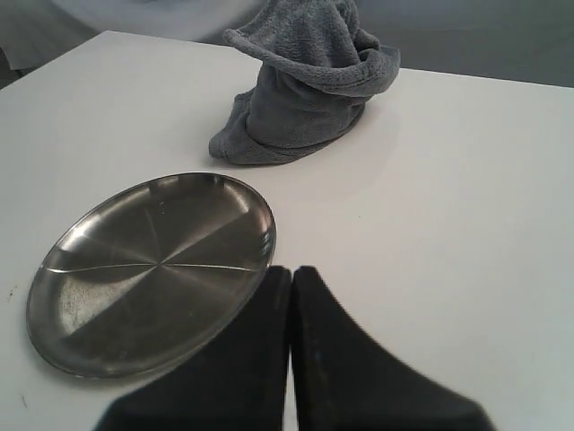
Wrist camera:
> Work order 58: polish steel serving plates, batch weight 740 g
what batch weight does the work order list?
740 g
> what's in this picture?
A shiny round metal plate and a crumpled gray cloth sit on a white table, with a dark gripper at the bottom edge.
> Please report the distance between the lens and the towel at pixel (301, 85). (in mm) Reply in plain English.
The towel at pixel (301, 85) appears at a camera distance of 498 millimeters.
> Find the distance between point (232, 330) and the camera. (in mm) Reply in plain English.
In camera coordinates, point (232, 330) has a depth of 82 millimeters.
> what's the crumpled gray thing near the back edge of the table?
It's a gray cloth, likely a towel.
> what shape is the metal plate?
The metal plate is round.
